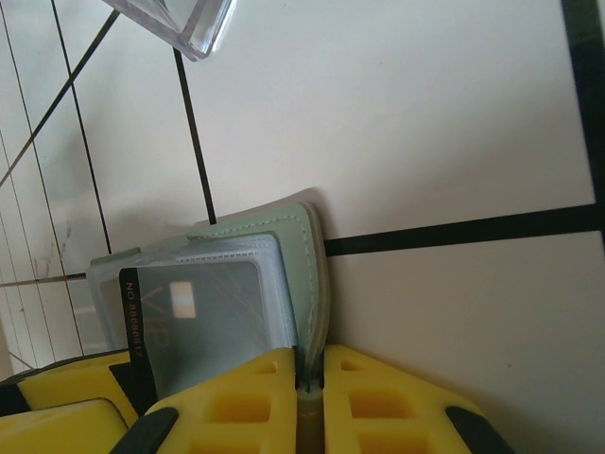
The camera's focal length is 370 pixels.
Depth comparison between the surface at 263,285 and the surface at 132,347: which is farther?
It's the surface at 132,347.
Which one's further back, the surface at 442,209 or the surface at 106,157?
It's the surface at 106,157.
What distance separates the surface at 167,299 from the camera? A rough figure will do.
Around 12 cm.
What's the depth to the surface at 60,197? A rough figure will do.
It's 23 cm away.
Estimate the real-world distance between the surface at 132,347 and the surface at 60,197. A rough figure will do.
Roughly 16 cm in a straight line.
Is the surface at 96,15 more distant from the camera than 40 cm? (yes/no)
no
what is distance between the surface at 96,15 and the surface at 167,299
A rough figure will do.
Around 12 cm.
